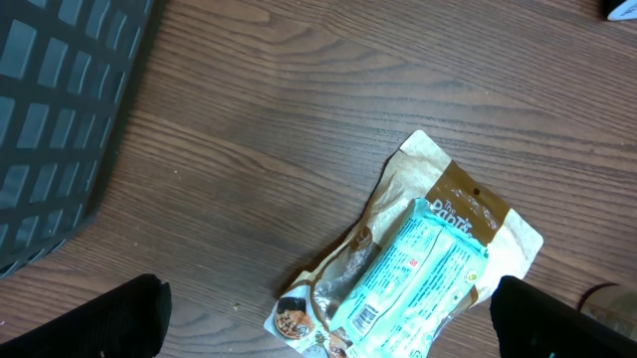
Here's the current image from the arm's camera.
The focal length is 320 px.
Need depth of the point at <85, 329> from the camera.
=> 0.065 metres
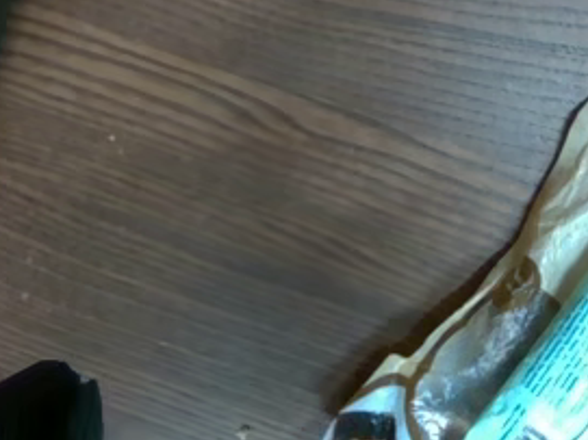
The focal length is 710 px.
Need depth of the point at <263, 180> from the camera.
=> 0.307 metres
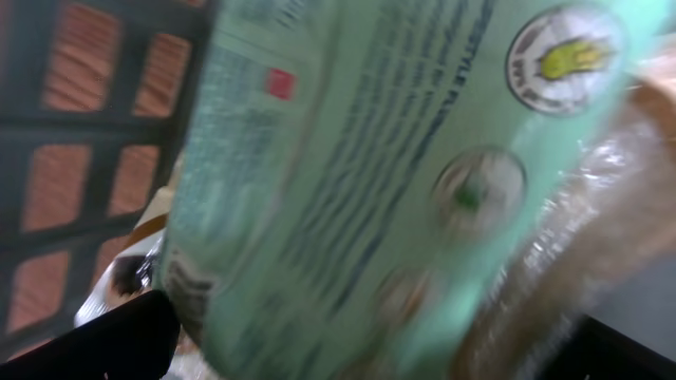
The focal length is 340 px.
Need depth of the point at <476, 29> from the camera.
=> 0.059 metres
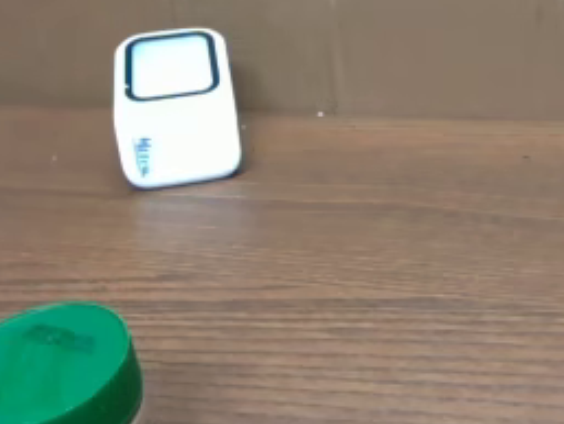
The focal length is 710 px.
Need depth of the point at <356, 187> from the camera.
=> 0.530 metres
